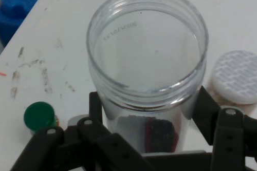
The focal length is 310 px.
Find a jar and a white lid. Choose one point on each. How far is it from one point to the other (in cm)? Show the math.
Jar: at (148, 33), depth ≈ 18.1 cm
White lid: at (238, 76), depth ≈ 35.0 cm
Gap in the image plane ≈ 13.0 cm
Depth gap = 35.0 − 18.1 = 16.9 cm
Total distance = √(gap in the image plane² + depth gap²) = √(13.0² + 16.9²) = 21.3 cm
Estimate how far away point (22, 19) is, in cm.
69.6
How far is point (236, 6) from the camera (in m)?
0.565
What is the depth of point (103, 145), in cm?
11.6
